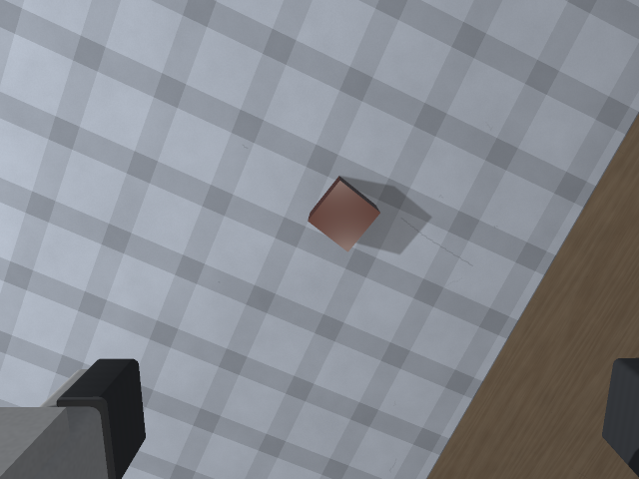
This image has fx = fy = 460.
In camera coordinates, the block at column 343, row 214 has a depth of 296 mm.
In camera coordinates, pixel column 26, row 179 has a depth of 330 mm.
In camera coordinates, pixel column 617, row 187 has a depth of 1076 mm.
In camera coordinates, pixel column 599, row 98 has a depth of 307 mm.
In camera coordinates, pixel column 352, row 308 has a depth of 346 mm.
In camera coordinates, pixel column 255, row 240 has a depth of 336 mm.
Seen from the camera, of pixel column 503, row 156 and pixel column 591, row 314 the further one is pixel column 591, row 314.
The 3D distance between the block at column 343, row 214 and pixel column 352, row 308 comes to 85 mm.
